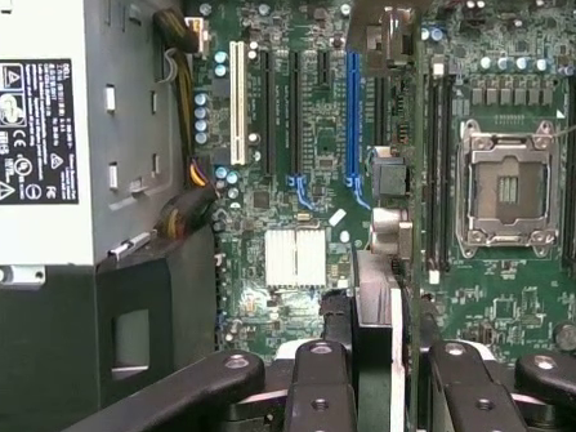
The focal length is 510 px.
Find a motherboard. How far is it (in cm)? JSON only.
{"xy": [311, 170], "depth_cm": 37.3}
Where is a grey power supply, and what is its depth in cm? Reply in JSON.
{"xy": [14, 80], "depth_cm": 22.2}
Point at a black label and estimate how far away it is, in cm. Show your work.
Location: (16, 132)
Opposite edges: (13, 60), (20, 204)
Span in pixels = √((20 - 13)² + (204 - 60)²) = 144 px
True span ≈ 6.4 cm
Depth = focal length · true span / span in pixels = 510 · 6.4 / 144 = 22.7 cm
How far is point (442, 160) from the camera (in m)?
0.372
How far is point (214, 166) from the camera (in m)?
0.368
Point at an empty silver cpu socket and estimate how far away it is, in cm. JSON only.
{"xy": [507, 187], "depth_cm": 37.6}
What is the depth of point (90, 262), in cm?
22.9
